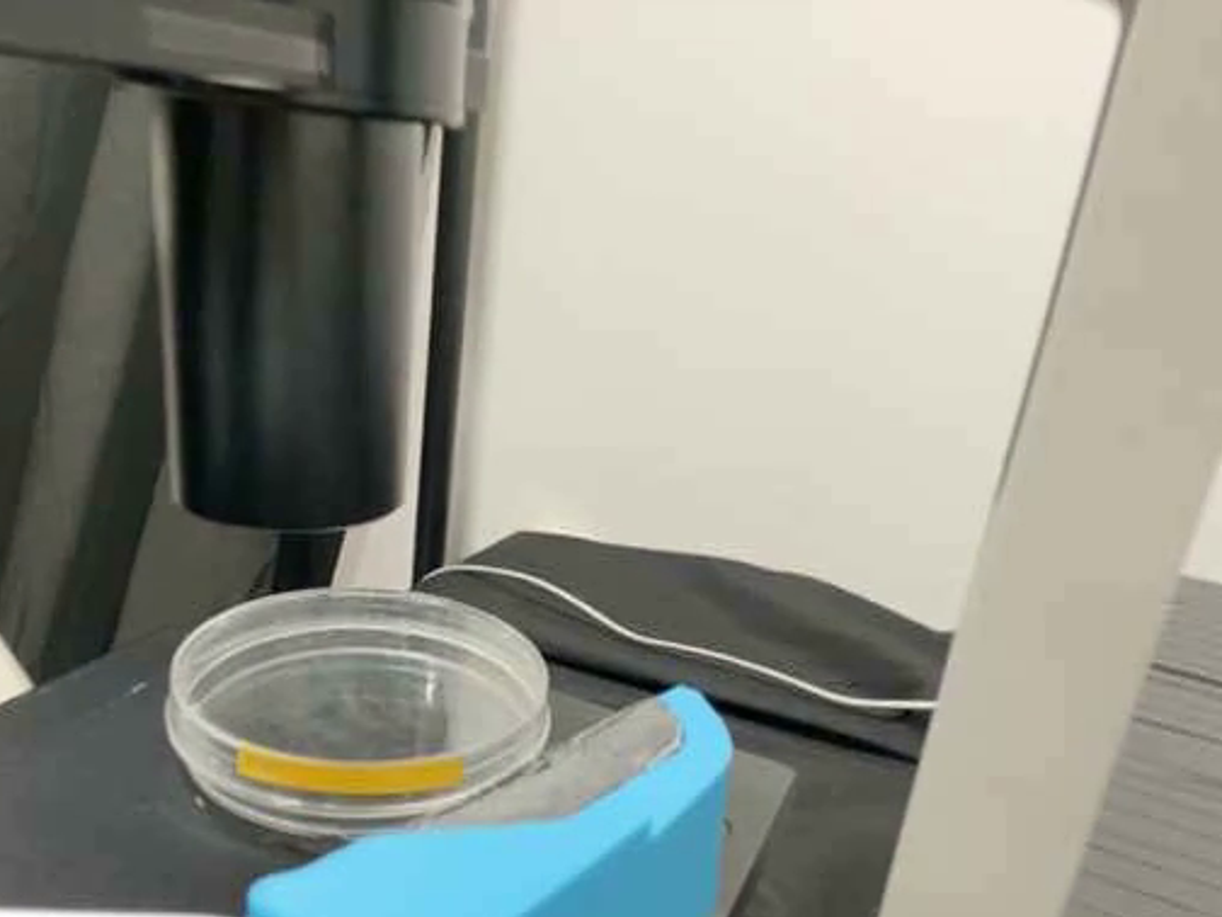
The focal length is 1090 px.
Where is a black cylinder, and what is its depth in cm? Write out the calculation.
Pixel: (289, 207)
Endpoints: (260, 525), (298, 109)
Span in the image = √((298 − 260)² + (525 − 109)²) = 418 px
Actual span ≈ 7.4 cm
Depth = focal length × actual span ÷ span in the image = 1090 × 7.4 ÷ 418 = 19.3 cm
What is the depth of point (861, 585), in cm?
87.8
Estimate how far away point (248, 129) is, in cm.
18.3
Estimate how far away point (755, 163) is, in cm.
82.2
